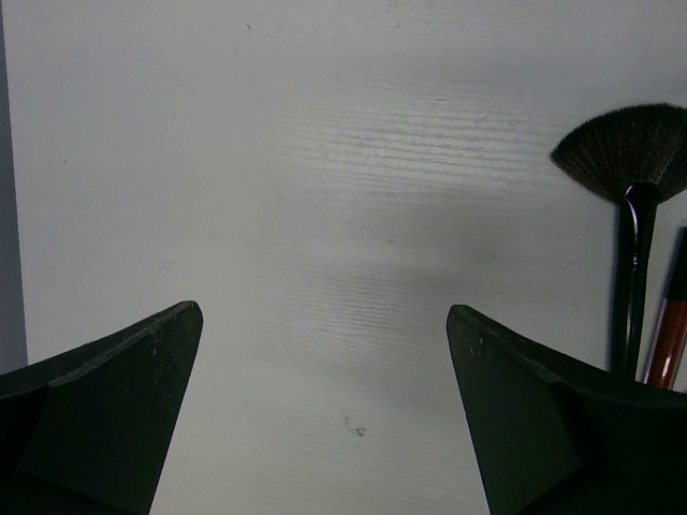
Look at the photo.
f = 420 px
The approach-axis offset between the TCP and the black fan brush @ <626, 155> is 9.5 centimeters.
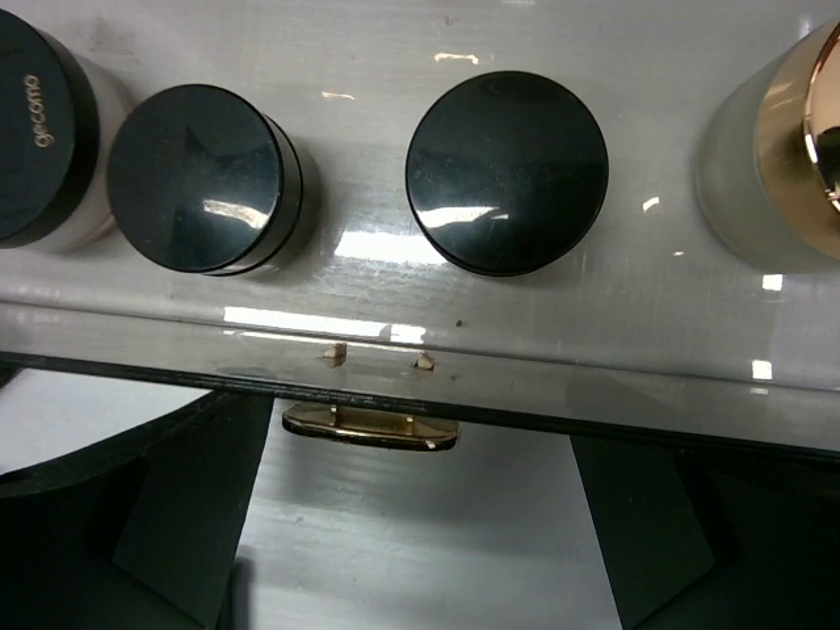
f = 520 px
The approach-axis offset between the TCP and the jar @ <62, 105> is 4.3 centimeters.
